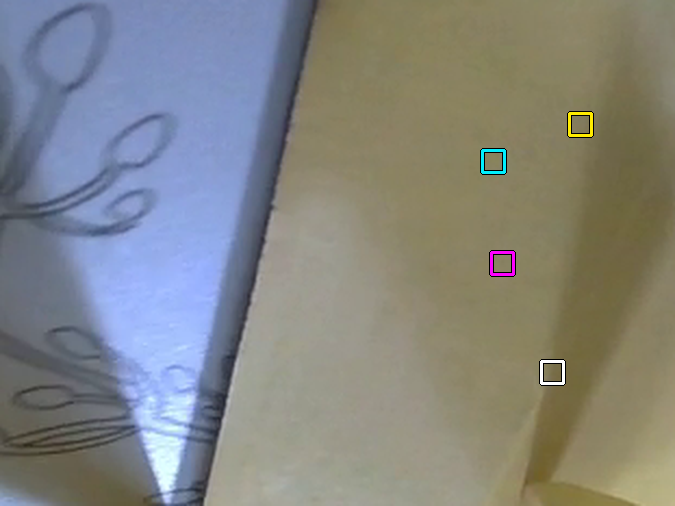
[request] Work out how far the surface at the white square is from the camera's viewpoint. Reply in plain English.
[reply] About 0.082 metres from the camera.
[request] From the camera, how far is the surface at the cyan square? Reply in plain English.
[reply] 0.066 metres, roughly.
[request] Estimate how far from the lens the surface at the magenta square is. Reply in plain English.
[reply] Roughly 0.072 metres from the viewpoint.
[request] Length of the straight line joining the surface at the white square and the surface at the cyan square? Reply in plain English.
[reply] Roughly 0.026 metres in a straight line.
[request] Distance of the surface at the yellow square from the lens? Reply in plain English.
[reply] Its depth is about 0.066 metres.
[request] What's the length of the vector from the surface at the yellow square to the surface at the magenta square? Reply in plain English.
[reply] 0.014 metres
